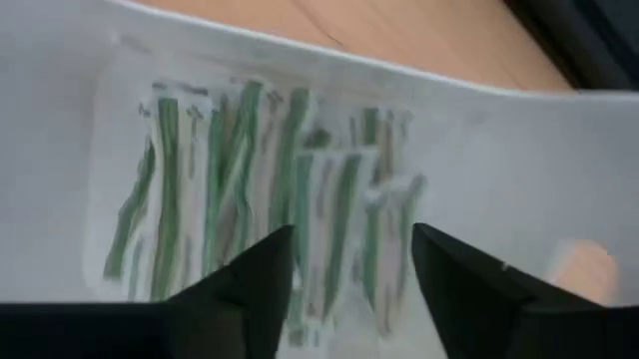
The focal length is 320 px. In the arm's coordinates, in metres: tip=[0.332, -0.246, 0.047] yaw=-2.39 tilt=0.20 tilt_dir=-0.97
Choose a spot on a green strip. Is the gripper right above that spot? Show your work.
Green strip: pixel (132, 212)
Where the gripper would land: (342, 210)
Error right in the image ~ -0.091 m
Error up in the image ~ 0.000 m
Image right, in the arm's axes = (cos(yaw), sin(yaw)) = (cos(-2.39), sin(-2.39)) = (-0.731, -0.683)
Image up, in the arm's axes = (-sin(yaw), cos(yaw)) = (0.683, -0.731)
Move = error right * image right + error up * image up = -0.091 * (-0.731, -0.683) + 0.000 * (0.683, -0.731) = (0.067, 0.062) m
Goal = tip + move = (0.332, -0.246) + (0.067, 0.062) = (0.399, -0.184) m
Length of the move = sqrt(0.067**2 + 0.062**2) = 0.091 m
Lined up (within 0.02 m)? 0.091 >= 0.02, so no
